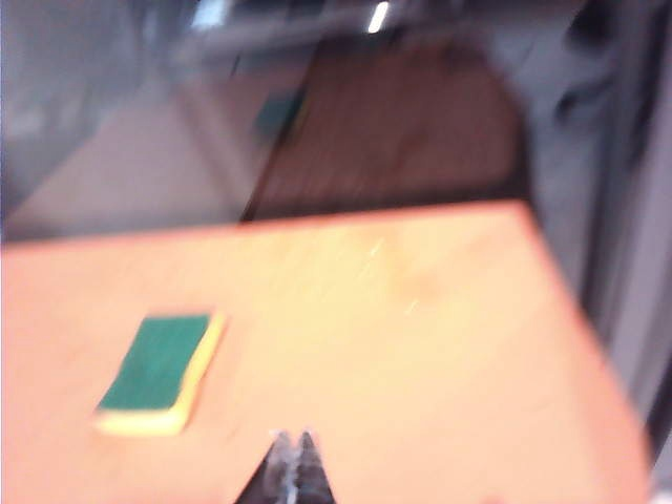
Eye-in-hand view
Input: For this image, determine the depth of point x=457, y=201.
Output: Approx. 53 centimetres.
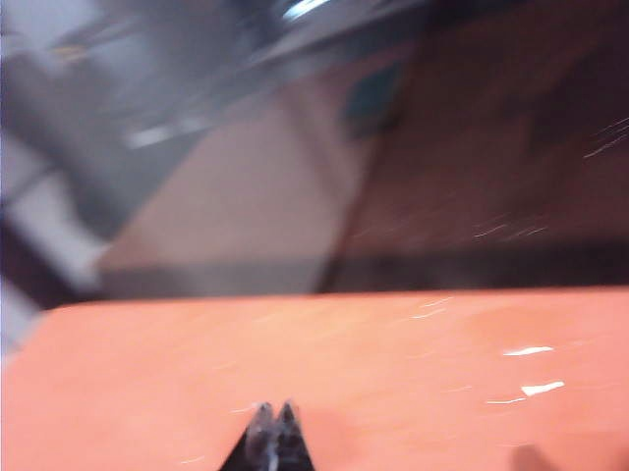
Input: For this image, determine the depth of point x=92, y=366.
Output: Approx. 45 centimetres.
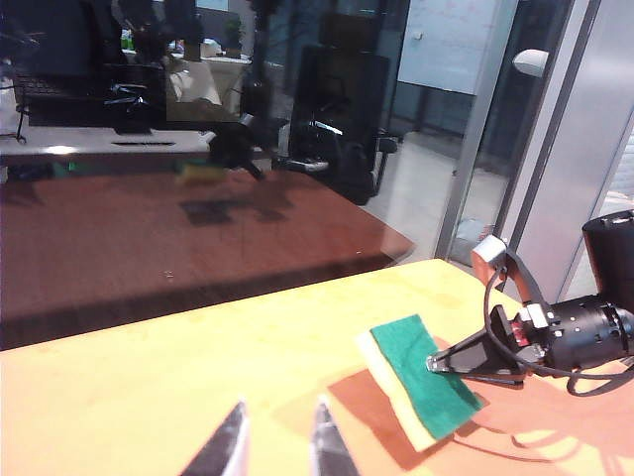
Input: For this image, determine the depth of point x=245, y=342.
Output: Approx. 51 centimetres.
